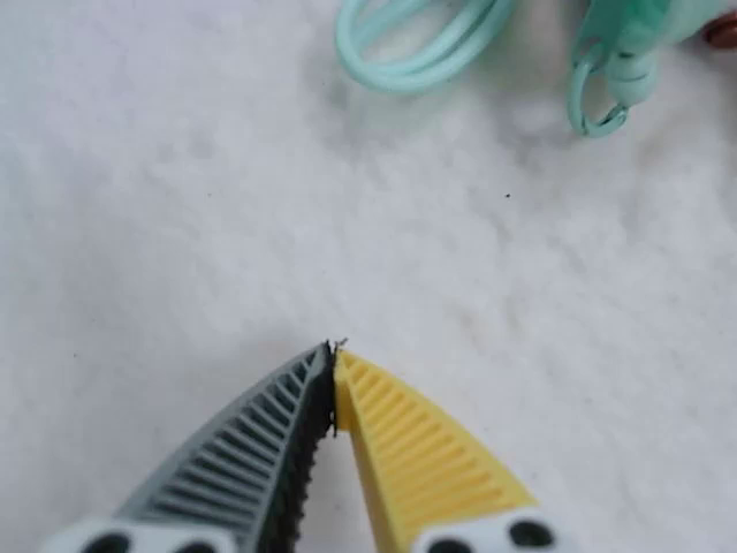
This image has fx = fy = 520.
depth of the point at column 337, row 269
Options: 9 centimeters | 15 centimeters
Answer: 15 centimeters
The point at column 715, row 122: more than 7 centimeters from the lens or not?
Options: Yes | No
Answer: Yes
What is the distance between the camera and the point at column 171, row 358?
Options: 15 centimeters | 8 centimeters
Answer: 15 centimeters
